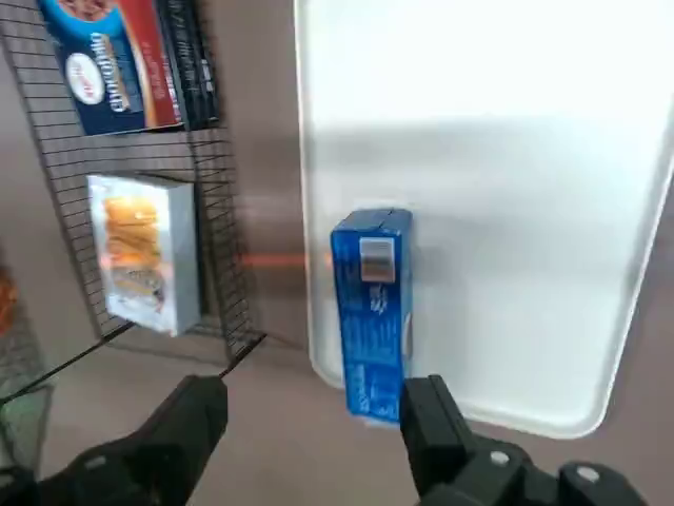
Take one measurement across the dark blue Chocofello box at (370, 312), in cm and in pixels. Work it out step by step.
Actual size: about 18.3 cm
Endpoints: (370, 417), (371, 209)
Size in the image = sqrt((371 - 370)^2 + (417 - 209)^2) = 208 px
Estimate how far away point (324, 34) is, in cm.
31.8
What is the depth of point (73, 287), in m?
0.545
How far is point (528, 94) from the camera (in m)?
0.284
